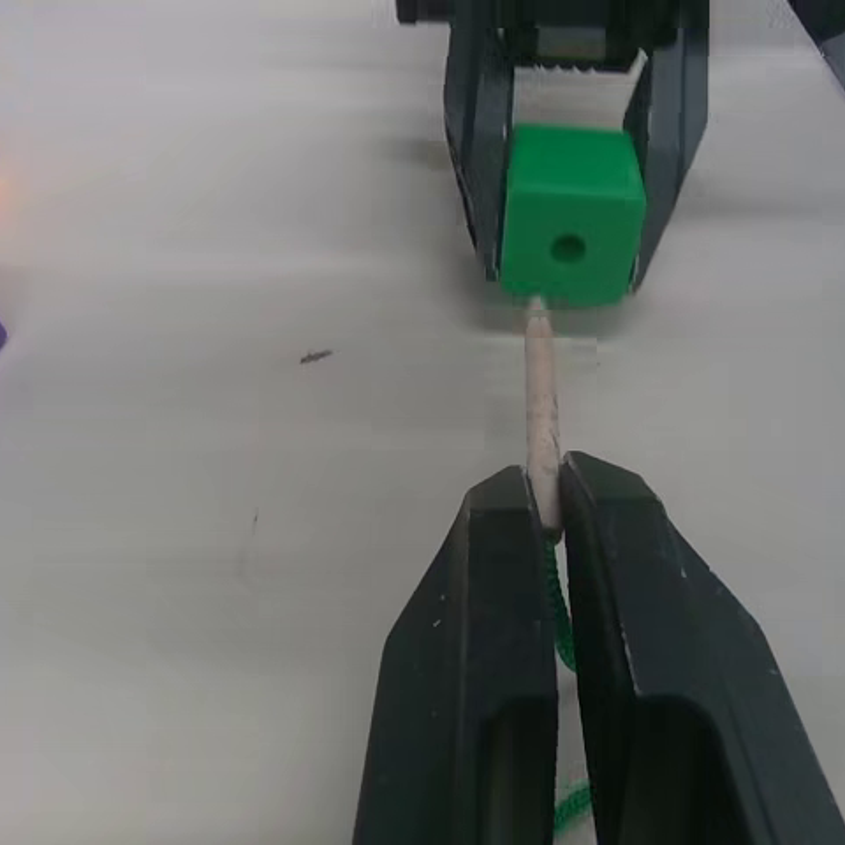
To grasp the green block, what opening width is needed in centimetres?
Roughly 2.7 centimeters.

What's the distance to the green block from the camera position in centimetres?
It's about 13.7 centimeters away.

